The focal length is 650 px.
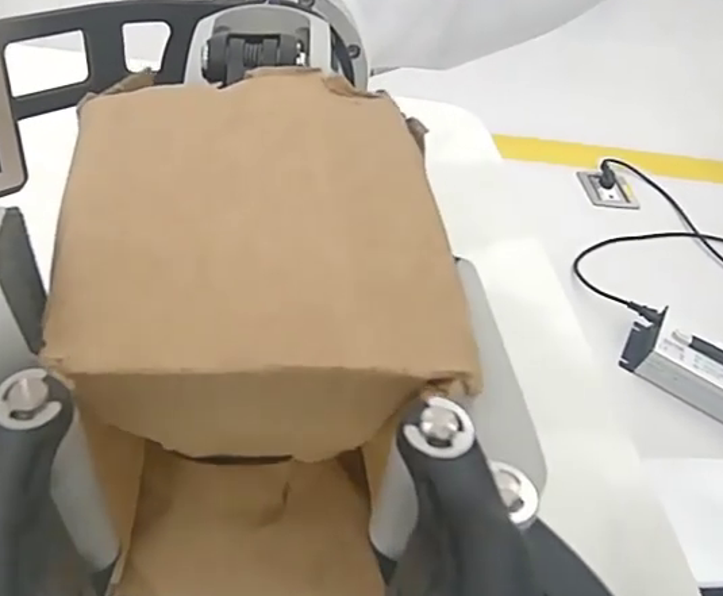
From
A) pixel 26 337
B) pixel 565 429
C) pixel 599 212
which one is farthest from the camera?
pixel 599 212

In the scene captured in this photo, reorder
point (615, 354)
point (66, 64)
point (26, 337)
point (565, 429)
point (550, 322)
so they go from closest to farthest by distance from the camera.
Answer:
point (26, 337) → point (565, 429) → point (550, 322) → point (66, 64) → point (615, 354)

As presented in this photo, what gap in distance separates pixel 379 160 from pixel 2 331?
0.076 metres

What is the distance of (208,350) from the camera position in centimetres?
10.0

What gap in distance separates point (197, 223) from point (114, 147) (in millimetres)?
28

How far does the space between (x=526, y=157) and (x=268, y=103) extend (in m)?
1.638

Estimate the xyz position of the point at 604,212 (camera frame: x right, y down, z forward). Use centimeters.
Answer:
(55.5, -19.8, 159.5)

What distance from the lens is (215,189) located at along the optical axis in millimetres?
119

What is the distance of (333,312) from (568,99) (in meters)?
1.994

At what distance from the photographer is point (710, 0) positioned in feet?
8.685

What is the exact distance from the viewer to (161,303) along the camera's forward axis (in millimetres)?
103

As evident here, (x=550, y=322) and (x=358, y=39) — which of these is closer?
(x=358, y=39)

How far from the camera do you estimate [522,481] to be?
9.3 cm

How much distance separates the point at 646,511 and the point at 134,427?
312 mm

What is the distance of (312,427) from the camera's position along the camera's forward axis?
4.48 inches

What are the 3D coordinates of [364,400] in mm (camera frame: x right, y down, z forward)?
(0, 17, 109)

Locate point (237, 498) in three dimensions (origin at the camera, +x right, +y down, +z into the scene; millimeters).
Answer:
(-24, 38, 124)

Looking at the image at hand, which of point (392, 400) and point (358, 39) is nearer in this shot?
point (392, 400)

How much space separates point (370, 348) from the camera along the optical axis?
105 millimetres

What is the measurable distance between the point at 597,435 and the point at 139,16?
31.1 centimetres

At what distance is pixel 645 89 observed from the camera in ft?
6.733

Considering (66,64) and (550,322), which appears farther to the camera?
(66,64)

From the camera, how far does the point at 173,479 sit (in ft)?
0.403
